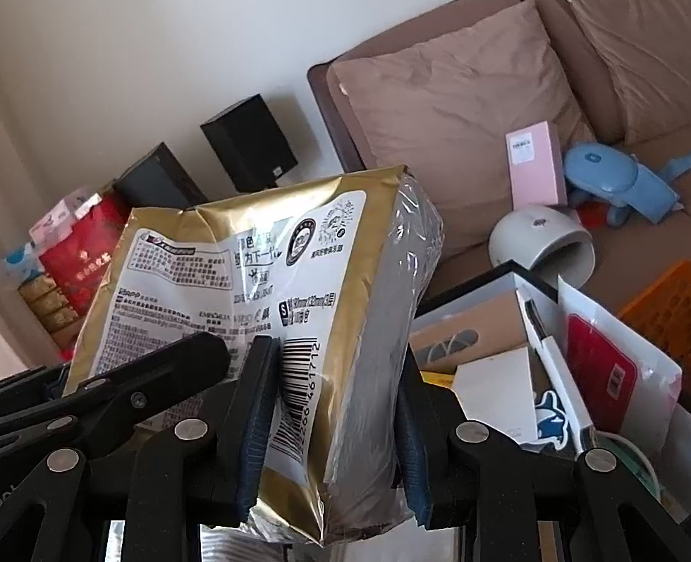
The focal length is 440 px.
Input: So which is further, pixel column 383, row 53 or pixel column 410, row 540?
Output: Given pixel column 383, row 53 and pixel column 410, row 540, the farther one from the lens is pixel column 383, row 53.
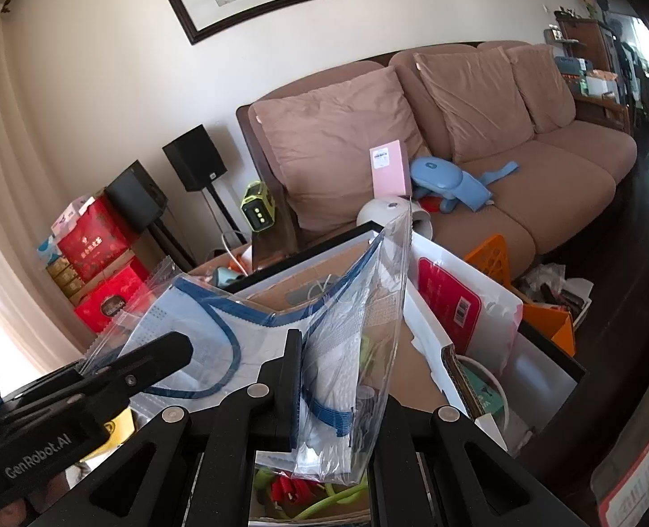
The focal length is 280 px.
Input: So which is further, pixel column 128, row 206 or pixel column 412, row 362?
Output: Given pixel column 128, row 206 and pixel column 412, row 362, the farther one from the lens is pixel column 128, row 206.
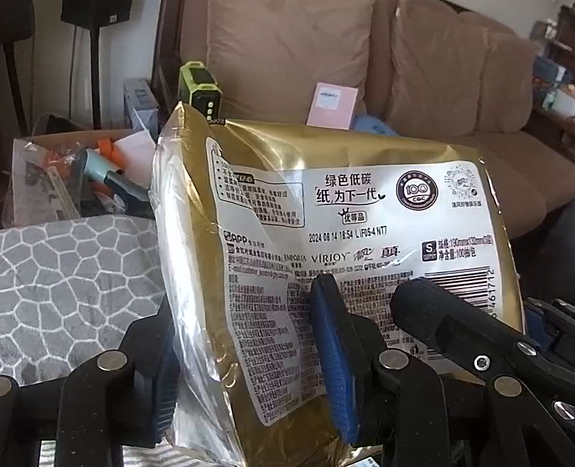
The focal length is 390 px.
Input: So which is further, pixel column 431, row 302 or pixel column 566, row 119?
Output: Given pixel column 431, row 302 and pixel column 566, row 119, the farther one from the lens is pixel column 566, row 119.
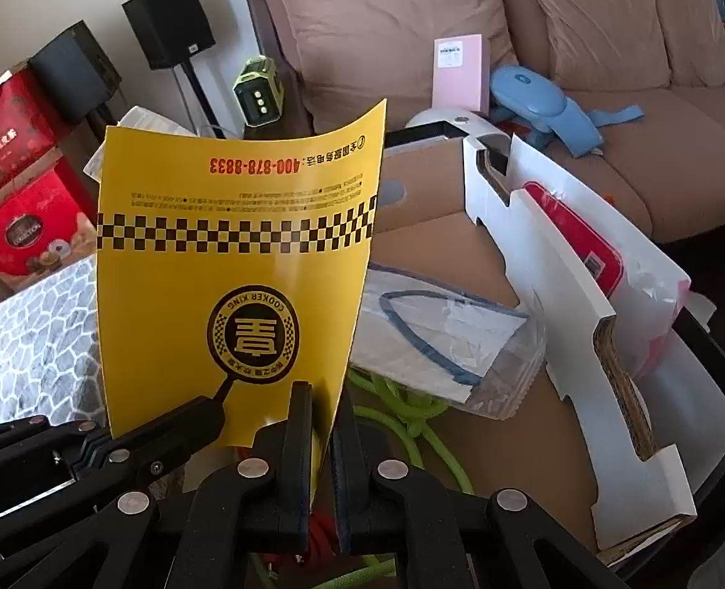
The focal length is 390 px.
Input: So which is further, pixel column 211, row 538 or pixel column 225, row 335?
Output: Given pixel column 211, row 538 and pixel column 225, row 335, the farther one from the lens is pixel column 225, row 335.
